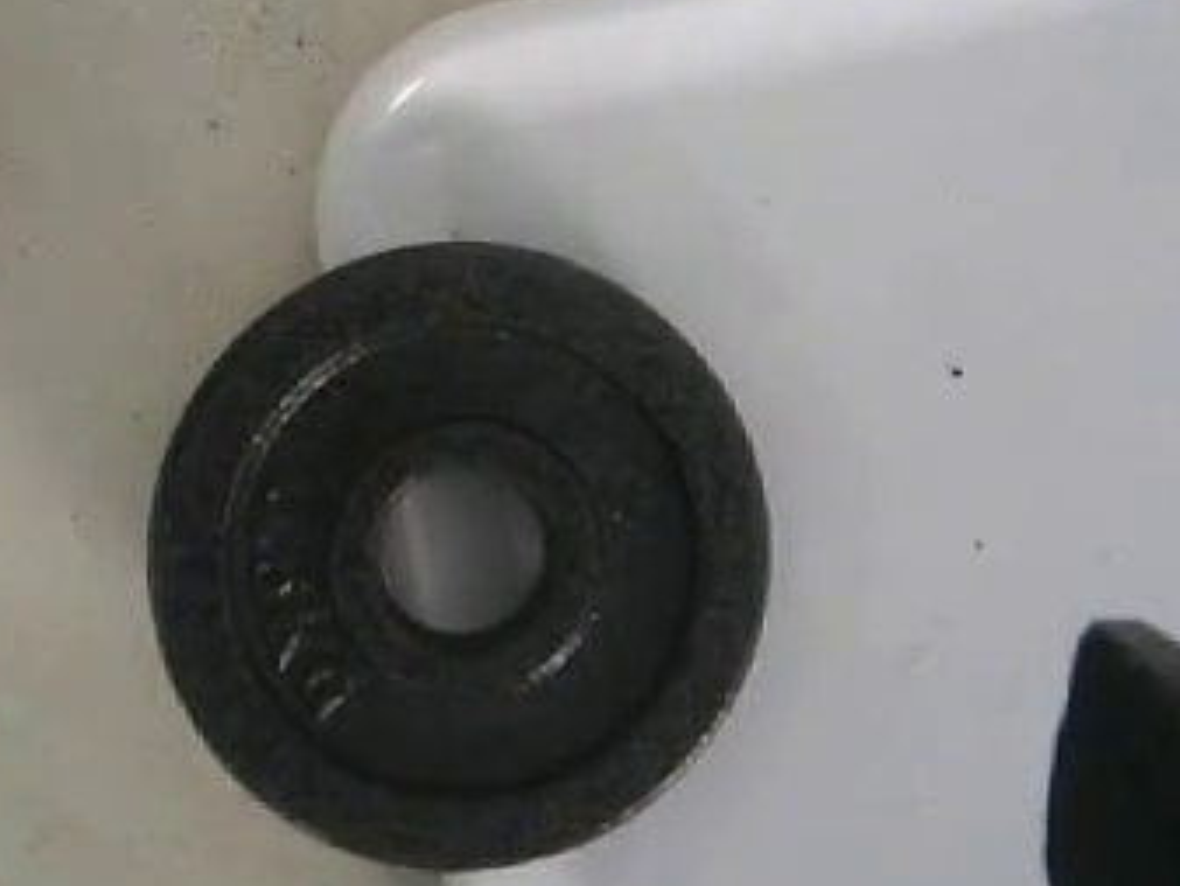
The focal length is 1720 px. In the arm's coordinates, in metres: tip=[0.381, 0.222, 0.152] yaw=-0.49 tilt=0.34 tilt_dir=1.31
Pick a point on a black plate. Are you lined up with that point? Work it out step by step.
Black plate: pixel (456, 555)
Going straight down, the gripper lands at: (564, 495)
Gap right in the image ≈ -0.016 m
Gap up in the image ≈ -0.011 m
Image right, in the arm's axes = (cos(yaw), sin(yaw)) = (cos(-0.49), sin(-0.49)) = (0.882, -0.471)
Image up, in the arm's axes = (-sin(yaw), cos(yaw)) = (0.471, 0.882)
Move = gap right * image right + gap up * image up = -0.016 * (0.882, -0.471) + (-0.011) * (0.471, 0.882) = (-0.019, -0.002) m
Target = tip + move = (0.381, 0.222) + (-0.019, -0.002) = (0.362, 0.220) m
Distance to move = sqrt((-0.019)^2 + (-0.002)^2) = 0.019 m
Lined up (within 0.02 m)? 0.019 < 0.02, so yes
